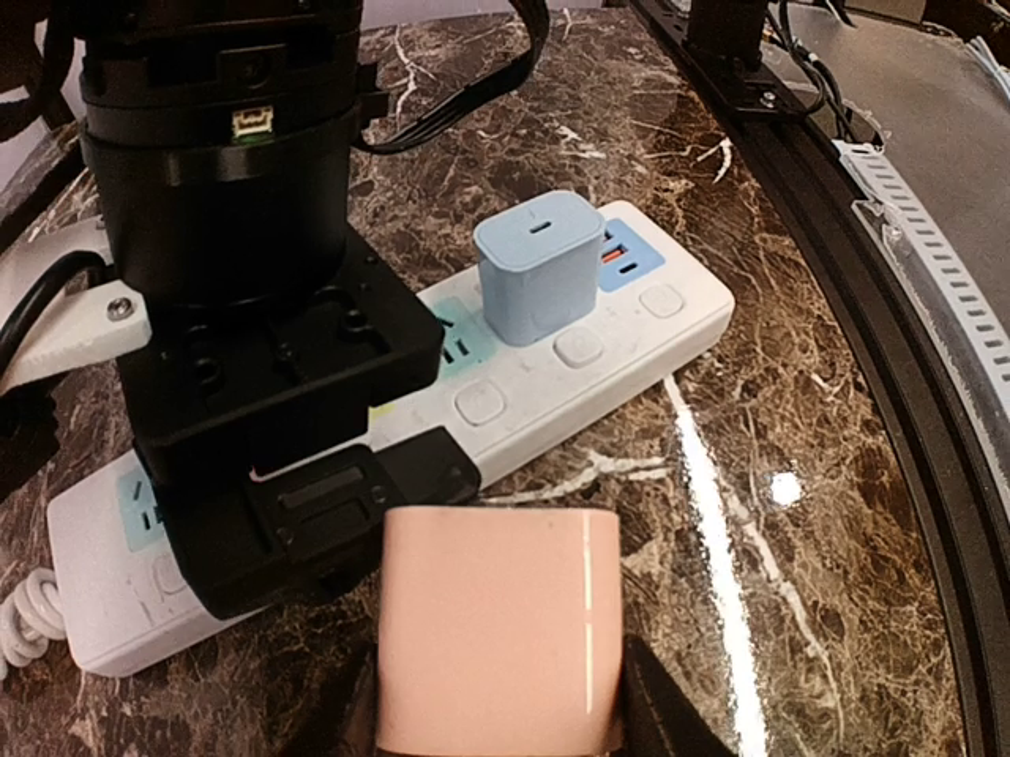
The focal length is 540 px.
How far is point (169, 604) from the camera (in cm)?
15.2
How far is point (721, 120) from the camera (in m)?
0.328
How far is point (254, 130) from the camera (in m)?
0.076
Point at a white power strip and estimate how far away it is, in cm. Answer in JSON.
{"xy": [510, 402], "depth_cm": 18.7}
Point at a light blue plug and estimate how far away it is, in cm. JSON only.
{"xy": [542, 245], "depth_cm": 16.9}
